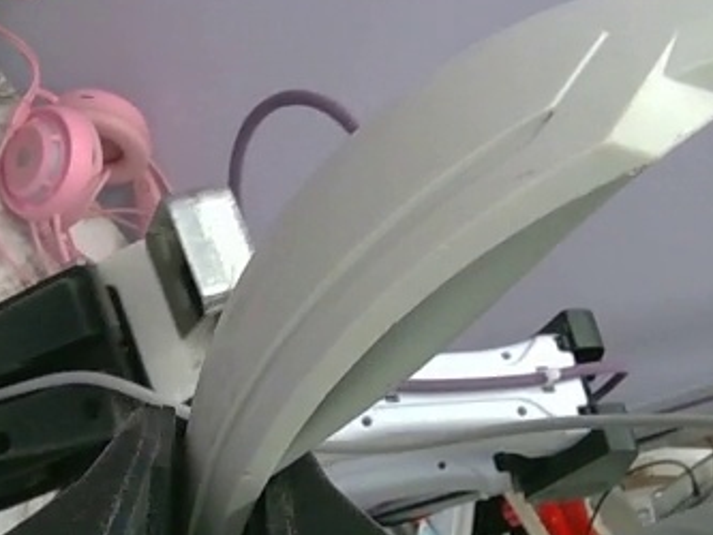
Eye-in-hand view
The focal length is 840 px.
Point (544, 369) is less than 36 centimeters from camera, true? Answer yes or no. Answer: No.
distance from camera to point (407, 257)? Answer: 9.6 centimeters from the camera.
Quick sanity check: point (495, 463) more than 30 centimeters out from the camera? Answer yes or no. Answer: Yes.
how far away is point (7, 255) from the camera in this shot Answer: Maybe 69.3 centimeters.
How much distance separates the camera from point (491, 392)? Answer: Roughly 48.2 centimeters.
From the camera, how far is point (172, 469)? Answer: It's roughly 11.2 centimeters from the lens.
